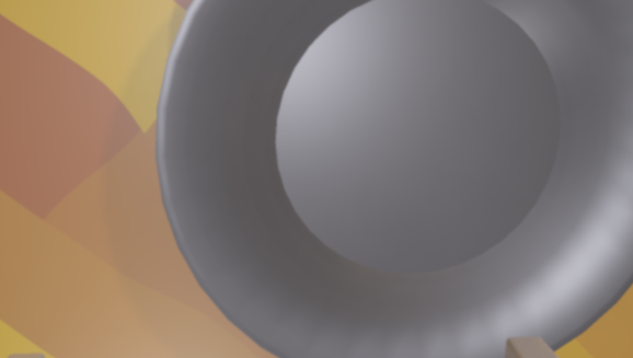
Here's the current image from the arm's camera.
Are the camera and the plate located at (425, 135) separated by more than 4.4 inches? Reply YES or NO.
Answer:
YES
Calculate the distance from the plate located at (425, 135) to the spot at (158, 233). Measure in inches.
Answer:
Between the plate located at (425, 135) and the spot at (158, 233), the distance is 3.7 inches.
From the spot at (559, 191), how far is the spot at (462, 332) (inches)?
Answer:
The real-world distance between the spot at (559, 191) and the spot at (462, 332) is approximately 2.2 inches.
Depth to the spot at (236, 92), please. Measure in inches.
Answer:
Along the camera's viewing axis, the spot at (236, 92) is 7.8 inches out.
